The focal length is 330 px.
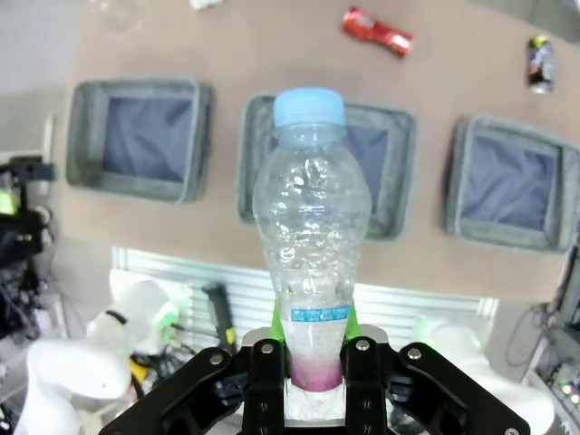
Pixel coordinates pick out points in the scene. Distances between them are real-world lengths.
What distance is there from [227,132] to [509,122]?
51.5cm

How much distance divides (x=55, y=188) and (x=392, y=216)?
1916 mm

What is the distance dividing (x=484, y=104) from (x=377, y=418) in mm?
642

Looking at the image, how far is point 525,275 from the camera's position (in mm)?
589

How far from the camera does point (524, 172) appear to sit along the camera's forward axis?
0.541m

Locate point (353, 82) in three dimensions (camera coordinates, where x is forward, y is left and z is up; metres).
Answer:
(0.556, -0.118, 0.258)

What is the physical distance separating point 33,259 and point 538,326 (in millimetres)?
3221

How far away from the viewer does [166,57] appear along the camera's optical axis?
579 millimetres

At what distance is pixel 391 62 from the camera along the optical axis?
0.539 meters

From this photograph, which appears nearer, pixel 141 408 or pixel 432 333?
pixel 141 408

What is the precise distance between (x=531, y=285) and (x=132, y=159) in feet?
2.958

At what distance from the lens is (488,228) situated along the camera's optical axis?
0.570 meters

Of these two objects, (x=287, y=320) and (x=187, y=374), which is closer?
(x=187, y=374)

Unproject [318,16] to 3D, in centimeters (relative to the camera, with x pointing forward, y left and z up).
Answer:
(53.5, -5.6, 38.8)

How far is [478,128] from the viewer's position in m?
0.530

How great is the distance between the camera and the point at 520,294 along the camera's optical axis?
59.9 centimetres

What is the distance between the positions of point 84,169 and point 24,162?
11.73 inches

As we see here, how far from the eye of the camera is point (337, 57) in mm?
549

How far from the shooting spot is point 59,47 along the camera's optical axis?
4.762 feet

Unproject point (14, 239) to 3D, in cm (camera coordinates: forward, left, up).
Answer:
(136.4, 147.7, -7.8)

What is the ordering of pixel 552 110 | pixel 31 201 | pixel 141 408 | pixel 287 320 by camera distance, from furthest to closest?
pixel 31 201
pixel 552 110
pixel 287 320
pixel 141 408

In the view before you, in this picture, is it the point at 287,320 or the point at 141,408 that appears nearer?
the point at 141,408

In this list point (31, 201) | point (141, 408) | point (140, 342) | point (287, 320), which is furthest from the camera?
point (31, 201)
